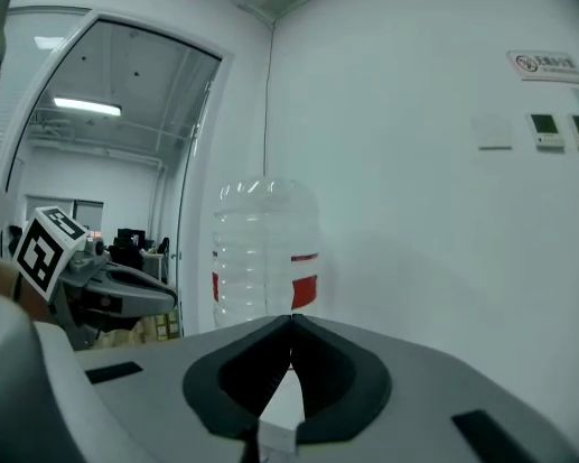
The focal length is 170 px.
### Taking depth into account, what's the distance between point (x=345, y=198) and point (x=325, y=166), in centimeters? Reply in plain English.
That's roughly 14.1 centimeters.

### Is point (x=224, y=210) in excess of 18 centimeters from the lens? Answer yes or no.
yes

### Depth estimate for point (x=345, y=198), please. In centimeters, please. Reply in plain English.
Estimated at 47.4 centimeters.

### What distance separates point (x=209, y=215) from the camera, in centimeters? Reply in plain English.
Its depth is about 77.7 centimeters.

